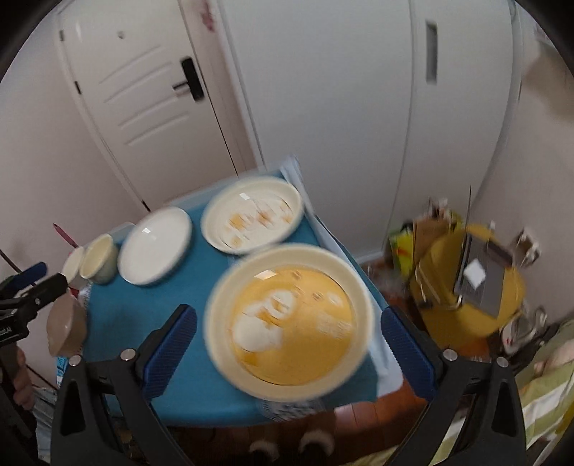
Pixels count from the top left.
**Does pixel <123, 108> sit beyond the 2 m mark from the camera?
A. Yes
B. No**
B.

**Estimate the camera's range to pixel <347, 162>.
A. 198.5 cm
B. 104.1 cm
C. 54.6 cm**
C.

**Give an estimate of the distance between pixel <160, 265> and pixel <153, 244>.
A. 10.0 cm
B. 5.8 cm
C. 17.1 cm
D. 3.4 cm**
B.

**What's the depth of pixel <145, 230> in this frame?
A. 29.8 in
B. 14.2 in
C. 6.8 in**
B.

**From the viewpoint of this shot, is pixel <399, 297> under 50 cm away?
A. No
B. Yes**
A.

